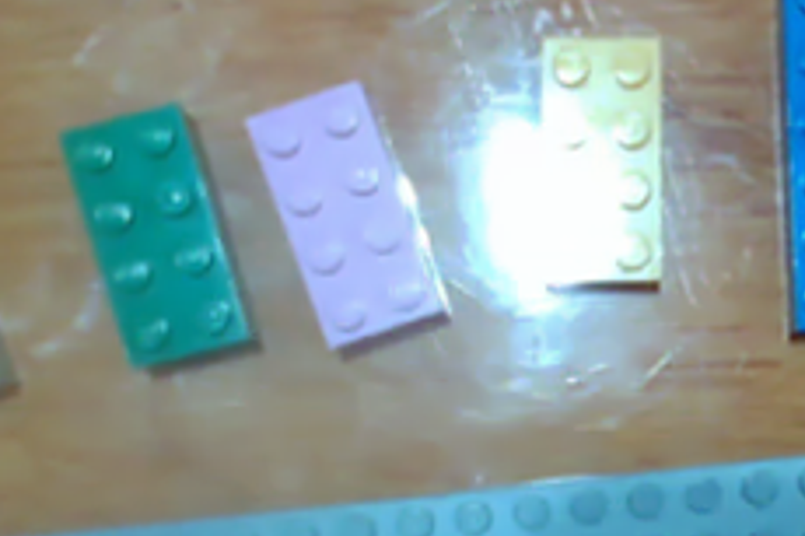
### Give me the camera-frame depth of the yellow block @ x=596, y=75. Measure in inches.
About 8.3 inches from the camera.

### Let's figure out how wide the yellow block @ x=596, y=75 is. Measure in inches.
I'd say 0.6 inches.

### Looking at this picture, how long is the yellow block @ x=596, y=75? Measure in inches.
Roughly 1.3 inches.

